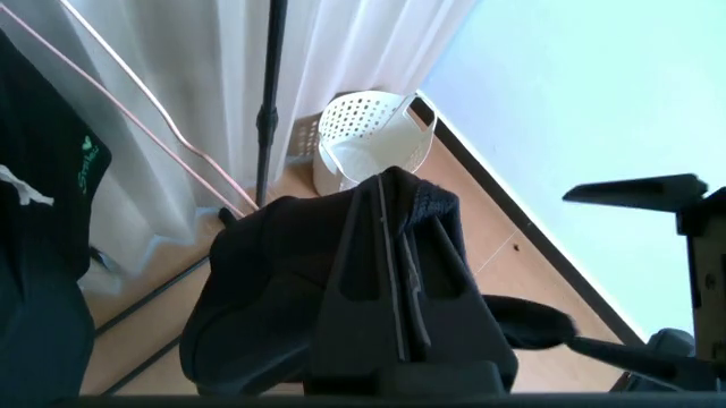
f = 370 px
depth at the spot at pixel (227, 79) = 0.79 metres.
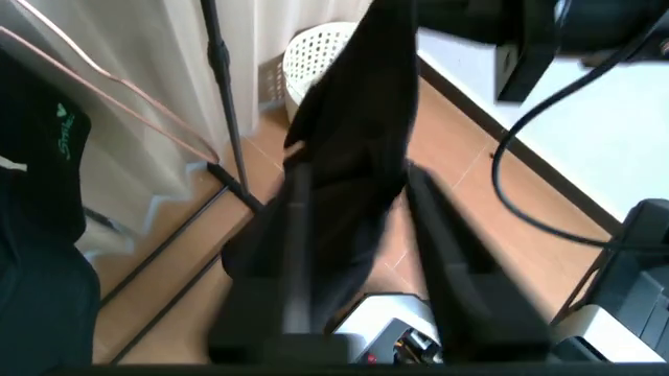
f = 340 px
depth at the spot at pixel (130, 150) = 0.86 metres.
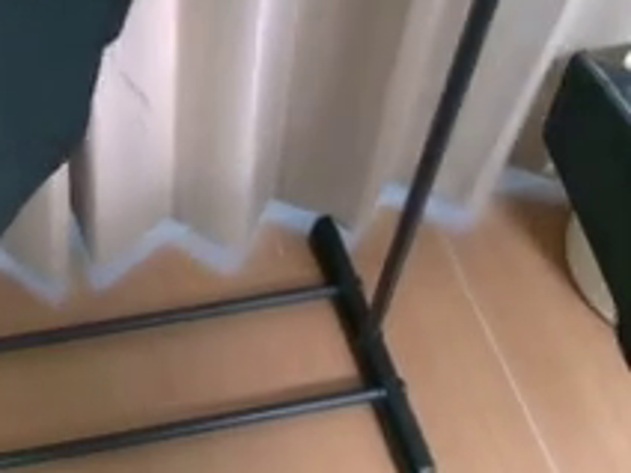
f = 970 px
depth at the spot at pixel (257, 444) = 1.35 metres.
